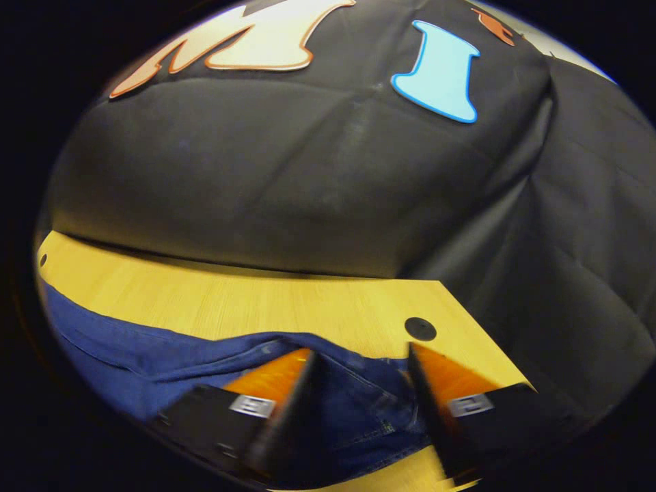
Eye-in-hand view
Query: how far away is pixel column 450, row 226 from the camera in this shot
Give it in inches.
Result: 17.3 inches
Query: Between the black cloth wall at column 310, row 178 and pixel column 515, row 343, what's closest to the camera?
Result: the black cloth wall at column 310, row 178
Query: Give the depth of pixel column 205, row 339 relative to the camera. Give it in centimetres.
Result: 21.7 centimetres
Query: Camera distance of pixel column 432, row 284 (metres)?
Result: 0.481 metres
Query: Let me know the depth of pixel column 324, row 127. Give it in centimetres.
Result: 27.4 centimetres
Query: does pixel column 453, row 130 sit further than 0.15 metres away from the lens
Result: yep
